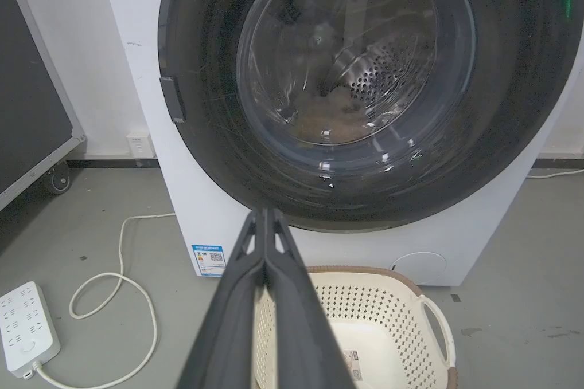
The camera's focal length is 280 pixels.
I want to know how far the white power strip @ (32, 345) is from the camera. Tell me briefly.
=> 0.572 meters or so.
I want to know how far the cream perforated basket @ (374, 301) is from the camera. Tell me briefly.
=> 0.563 meters or so.
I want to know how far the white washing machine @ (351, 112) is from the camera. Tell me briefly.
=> 0.432 meters or so.
